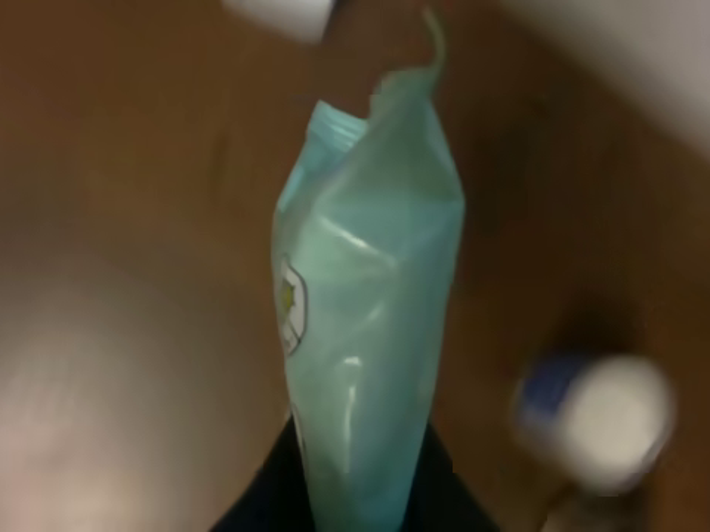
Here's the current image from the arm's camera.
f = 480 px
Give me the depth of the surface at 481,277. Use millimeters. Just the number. 433
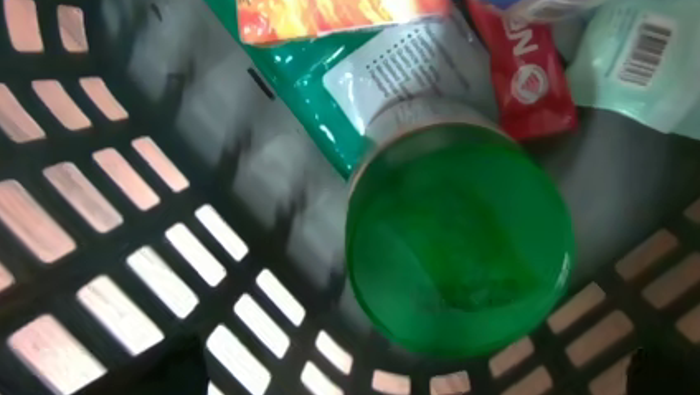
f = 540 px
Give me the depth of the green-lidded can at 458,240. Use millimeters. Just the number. 149
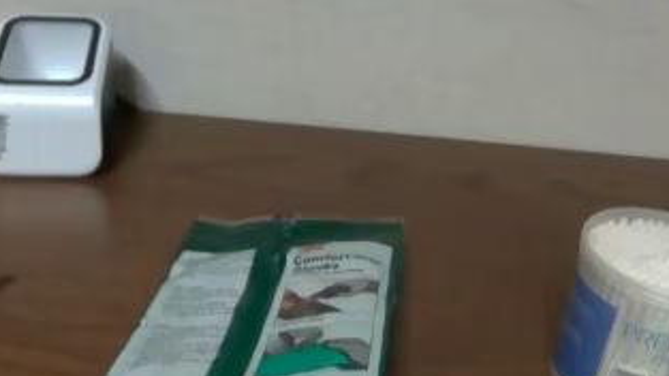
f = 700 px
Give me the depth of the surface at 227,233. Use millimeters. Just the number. 446
